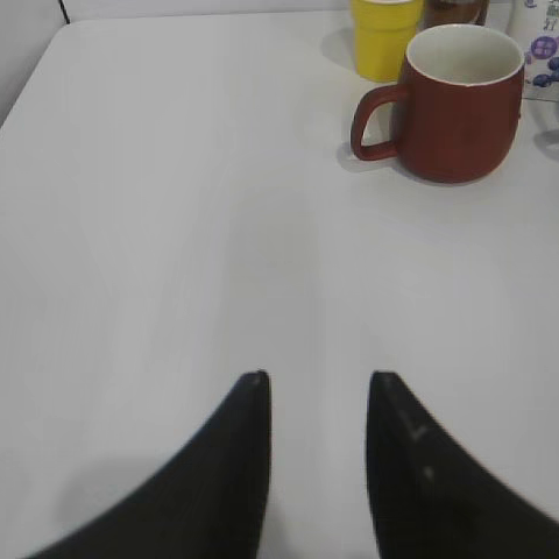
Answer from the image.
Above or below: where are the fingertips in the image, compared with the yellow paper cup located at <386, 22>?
below
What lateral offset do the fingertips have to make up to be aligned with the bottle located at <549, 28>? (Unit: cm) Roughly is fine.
18 centimeters to the right
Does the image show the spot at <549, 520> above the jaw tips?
no
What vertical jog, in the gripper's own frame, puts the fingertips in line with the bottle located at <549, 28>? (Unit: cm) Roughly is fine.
8 centimeters up
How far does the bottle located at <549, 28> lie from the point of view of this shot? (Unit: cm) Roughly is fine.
44 centimeters
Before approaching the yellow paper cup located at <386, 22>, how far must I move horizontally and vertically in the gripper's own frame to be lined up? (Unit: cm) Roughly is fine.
6 centimeters to the right; 9 centimeters up
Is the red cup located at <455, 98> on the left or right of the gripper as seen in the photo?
right
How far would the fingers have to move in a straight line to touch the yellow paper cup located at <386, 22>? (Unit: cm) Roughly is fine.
42 centimeters
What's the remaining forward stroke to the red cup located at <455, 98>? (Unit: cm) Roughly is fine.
28 centimeters
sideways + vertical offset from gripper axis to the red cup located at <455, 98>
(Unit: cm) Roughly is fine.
9 centimeters to the right; 4 centimeters up
